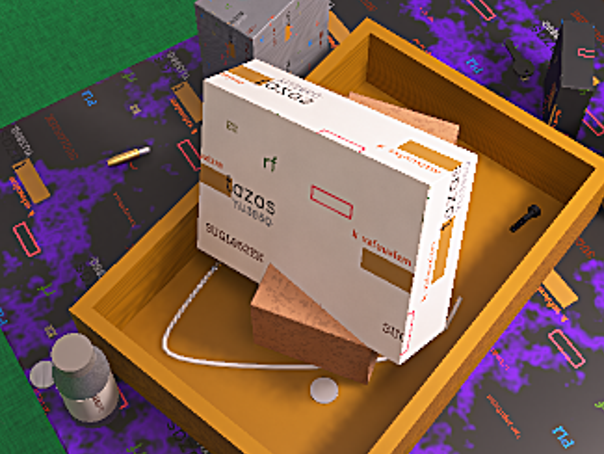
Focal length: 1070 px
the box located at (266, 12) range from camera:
86 cm.
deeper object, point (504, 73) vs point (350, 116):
Point (504, 73).
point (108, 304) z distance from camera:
85 cm.
